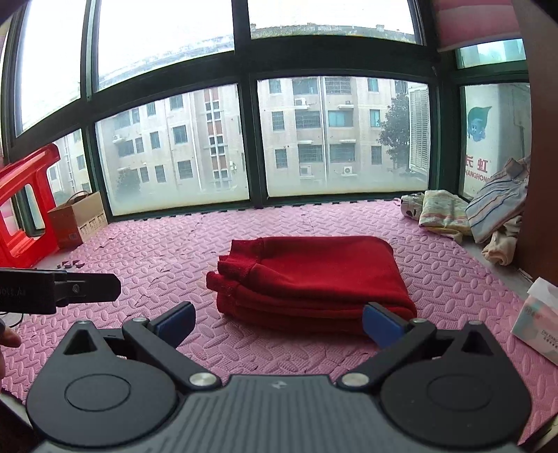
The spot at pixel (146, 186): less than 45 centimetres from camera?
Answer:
No.
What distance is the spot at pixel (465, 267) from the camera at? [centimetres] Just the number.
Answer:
36.4
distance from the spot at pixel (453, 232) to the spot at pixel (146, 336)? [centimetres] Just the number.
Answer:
58.1
